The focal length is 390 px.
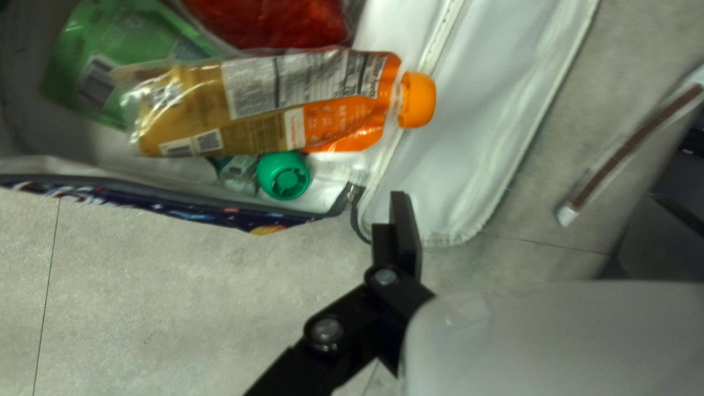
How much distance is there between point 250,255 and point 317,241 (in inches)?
2.24

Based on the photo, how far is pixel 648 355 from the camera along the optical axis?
0.220 feet

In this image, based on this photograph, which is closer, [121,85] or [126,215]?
[121,85]

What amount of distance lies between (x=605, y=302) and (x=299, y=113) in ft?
0.571

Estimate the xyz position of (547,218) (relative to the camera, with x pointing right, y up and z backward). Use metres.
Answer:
(0.226, -0.025, -0.454)

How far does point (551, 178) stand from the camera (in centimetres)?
42.6

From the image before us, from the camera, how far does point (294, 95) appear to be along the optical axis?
0.211 meters

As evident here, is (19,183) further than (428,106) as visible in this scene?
No

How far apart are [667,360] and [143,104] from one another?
204mm

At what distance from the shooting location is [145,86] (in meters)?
0.182

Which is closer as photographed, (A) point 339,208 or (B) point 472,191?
(A) point 339,208

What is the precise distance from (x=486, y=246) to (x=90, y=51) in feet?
1.267

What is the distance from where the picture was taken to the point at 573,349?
0.225 ft

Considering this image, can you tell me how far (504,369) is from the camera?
67 millimetres

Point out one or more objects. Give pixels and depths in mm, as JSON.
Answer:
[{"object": "orange-capped pouch", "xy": [275, 118], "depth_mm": 213}, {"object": "green cap", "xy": [284, 176], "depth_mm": 239}, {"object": "lid", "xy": [484, 110], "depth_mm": 316}]

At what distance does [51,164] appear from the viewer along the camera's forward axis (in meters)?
0.174

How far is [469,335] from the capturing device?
7.3cm

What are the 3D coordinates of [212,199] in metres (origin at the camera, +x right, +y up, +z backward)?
(-0.074, -0.001, -0.207)
